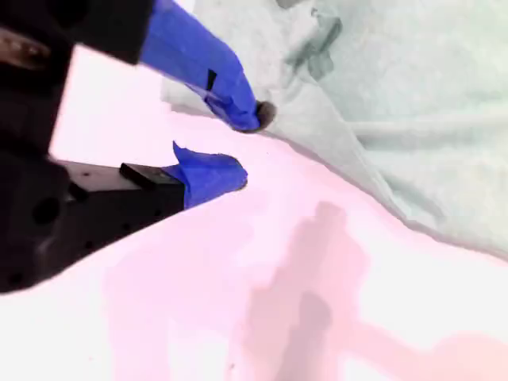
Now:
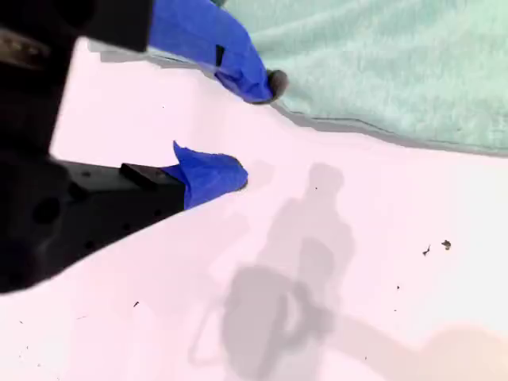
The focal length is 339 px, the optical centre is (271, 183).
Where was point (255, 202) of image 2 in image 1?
[405, 251]
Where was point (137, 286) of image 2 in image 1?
[252, 332]
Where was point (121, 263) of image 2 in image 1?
[228, 301]
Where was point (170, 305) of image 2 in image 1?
[297, 363]
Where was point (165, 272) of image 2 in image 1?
[286, 322]
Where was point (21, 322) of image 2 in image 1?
[120, 348]
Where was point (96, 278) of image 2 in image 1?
[200, 313]
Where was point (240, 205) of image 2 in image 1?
[383, 253]
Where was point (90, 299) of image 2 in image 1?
[196, 336]
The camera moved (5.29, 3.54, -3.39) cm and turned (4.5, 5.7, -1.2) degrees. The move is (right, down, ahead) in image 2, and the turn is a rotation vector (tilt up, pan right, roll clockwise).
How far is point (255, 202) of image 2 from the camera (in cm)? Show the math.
In image 1: (405, 251)
Lens distortion: too large to triangulate
Depth ≈ 19.2 cm
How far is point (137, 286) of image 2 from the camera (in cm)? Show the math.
In image 1: (252, 332)
Lens distortion: too large to triangulate
Depth ≈ 22.0 cm
